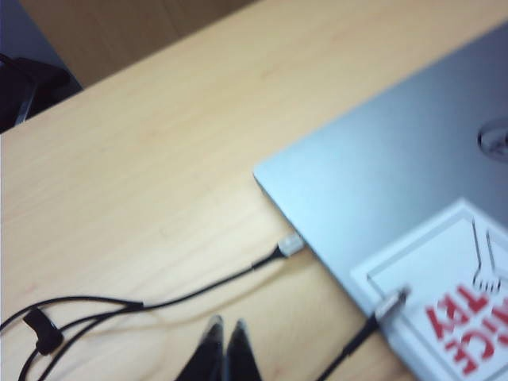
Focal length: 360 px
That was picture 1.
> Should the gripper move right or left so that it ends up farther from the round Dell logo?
left
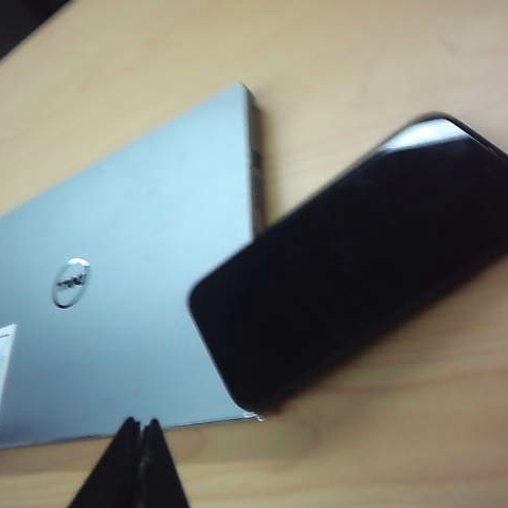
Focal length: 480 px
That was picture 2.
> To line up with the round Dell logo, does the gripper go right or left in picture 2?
left
